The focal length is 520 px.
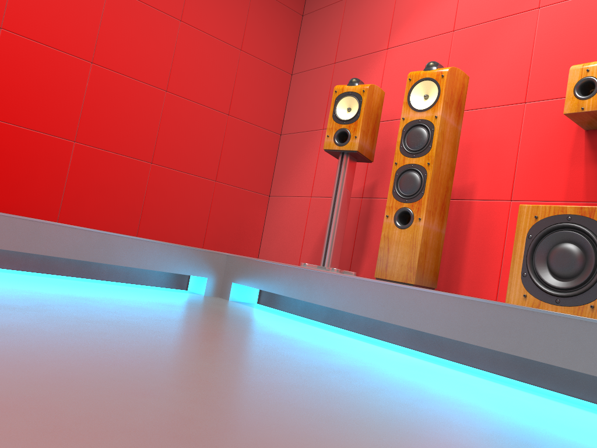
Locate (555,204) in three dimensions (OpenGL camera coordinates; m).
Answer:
(1.18, 0.09, -2.37)

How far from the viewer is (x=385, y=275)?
2.33 meters

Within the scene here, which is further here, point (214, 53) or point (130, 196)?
point (214, 53)

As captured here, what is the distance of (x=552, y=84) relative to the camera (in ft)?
8.18

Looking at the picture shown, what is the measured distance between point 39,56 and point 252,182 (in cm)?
164

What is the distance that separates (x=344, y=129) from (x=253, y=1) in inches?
68.8

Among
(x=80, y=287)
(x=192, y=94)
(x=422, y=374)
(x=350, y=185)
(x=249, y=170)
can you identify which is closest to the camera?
(x=422, y=374)

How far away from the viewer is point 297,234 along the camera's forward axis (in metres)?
3.73

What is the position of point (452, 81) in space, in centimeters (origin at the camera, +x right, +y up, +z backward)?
(70, 65, -236)

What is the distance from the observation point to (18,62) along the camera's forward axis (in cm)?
292

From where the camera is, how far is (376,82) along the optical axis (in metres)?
3.41

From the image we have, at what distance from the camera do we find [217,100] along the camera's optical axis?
3737 millimetres

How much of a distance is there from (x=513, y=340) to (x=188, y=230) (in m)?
2.52

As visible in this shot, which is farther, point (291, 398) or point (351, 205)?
point (351, 205)

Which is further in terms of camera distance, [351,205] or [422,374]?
[351,205]

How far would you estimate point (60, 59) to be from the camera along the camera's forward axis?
10.0ft

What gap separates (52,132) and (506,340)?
2.70 meters

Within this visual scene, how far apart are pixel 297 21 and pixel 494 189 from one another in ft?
7.70

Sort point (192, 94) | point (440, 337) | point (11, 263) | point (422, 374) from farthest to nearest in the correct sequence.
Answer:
point (192, 94) > point (11, 263) > point (440, 337) > point (422, 374)

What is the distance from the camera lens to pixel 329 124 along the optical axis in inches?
110

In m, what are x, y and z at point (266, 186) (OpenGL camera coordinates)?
(-0.25, 0.30, -4.06)

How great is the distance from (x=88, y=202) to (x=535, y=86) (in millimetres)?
2611

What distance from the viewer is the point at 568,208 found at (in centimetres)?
173
